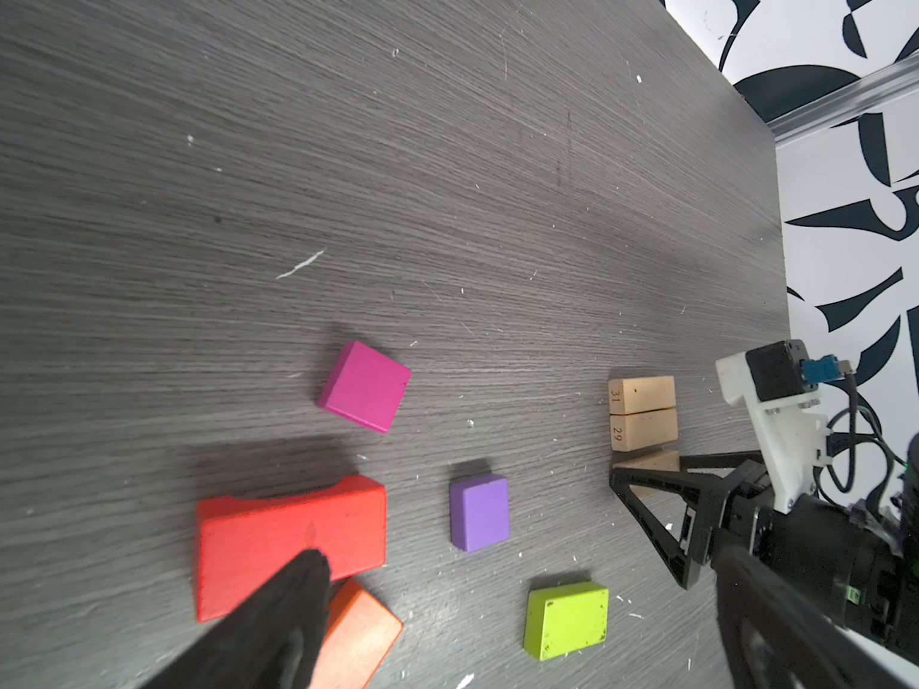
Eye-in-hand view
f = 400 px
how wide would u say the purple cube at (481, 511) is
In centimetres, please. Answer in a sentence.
To grasp the purple cube at (481, 511), the gripper must open about 3.1cm.
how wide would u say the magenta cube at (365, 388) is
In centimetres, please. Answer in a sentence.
To grasp the magenta cube at (365, 388), the gripper must open about 3.2cm.
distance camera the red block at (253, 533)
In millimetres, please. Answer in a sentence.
Measured from the camera, the red block at (253, 533) is 134mm away.
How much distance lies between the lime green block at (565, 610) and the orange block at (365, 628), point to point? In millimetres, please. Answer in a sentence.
Measured point to point, the lime green block at (565, 610) and the orange block at (365, 628) are 126mm apart.
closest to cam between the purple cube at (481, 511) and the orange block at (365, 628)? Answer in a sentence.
In the depth comparison of the purple cube at (481, 511) and the orange block at (365, 628), the closer one is the orange block.
